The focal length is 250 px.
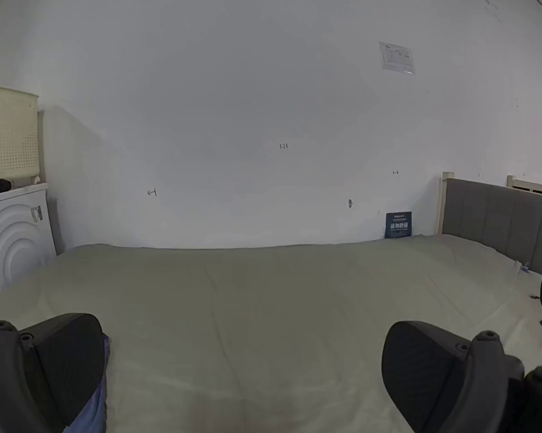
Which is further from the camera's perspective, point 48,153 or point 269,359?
point 48,153

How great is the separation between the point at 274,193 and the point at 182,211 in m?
0.450

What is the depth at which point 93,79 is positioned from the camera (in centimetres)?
94.1

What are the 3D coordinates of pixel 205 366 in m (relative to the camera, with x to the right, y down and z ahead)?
(-0.122, 0.301, 0.431)

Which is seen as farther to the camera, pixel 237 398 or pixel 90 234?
pixel 90 234

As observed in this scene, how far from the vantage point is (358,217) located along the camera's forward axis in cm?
124.2

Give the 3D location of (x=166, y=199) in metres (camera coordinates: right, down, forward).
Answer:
(-0.502, -0.080, 1.125)

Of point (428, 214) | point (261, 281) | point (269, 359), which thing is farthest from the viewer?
point (428, 214)

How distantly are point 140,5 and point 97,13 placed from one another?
0.282 metres

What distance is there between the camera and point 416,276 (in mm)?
773

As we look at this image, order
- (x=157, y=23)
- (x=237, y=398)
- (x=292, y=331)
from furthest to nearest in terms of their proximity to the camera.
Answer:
(x=157, y=23) > (x=292, y=331) > (x=237, y=398)

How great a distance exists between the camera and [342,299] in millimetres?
689

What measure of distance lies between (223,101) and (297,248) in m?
0.753

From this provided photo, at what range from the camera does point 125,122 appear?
102.0 centimetres

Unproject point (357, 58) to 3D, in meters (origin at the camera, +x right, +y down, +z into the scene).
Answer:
(0.464, -0.795, 1.065)

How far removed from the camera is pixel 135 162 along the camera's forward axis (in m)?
1.070

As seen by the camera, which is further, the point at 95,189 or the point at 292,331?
the point at 95,189

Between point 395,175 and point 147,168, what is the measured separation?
4.126 feet

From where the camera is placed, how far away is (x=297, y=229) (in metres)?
1.219

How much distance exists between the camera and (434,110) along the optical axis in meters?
1.161

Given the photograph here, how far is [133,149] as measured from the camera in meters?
1.055

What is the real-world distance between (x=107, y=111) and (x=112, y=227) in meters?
0.604

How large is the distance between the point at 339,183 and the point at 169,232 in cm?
87.2
